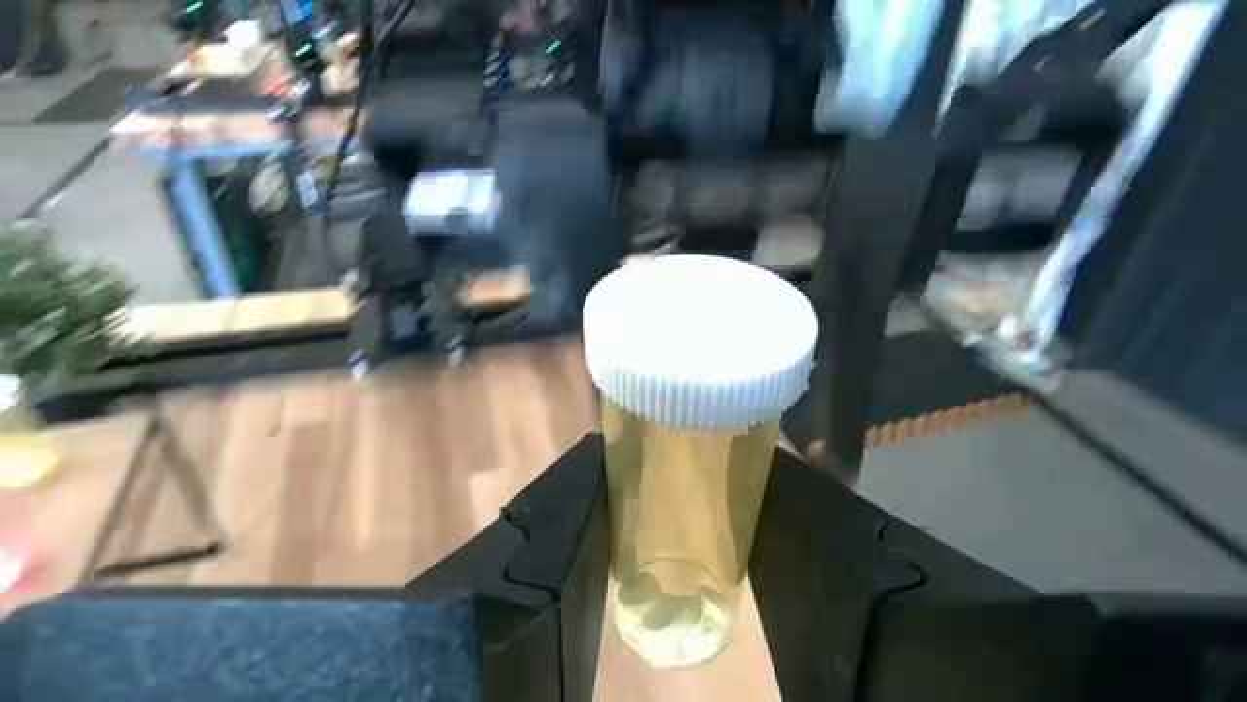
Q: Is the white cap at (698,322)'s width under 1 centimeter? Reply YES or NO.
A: NO
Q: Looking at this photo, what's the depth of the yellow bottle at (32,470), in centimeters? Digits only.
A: 37.4
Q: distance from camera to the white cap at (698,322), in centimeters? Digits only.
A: 7.4
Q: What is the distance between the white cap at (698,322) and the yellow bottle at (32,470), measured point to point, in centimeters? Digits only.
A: 47.9
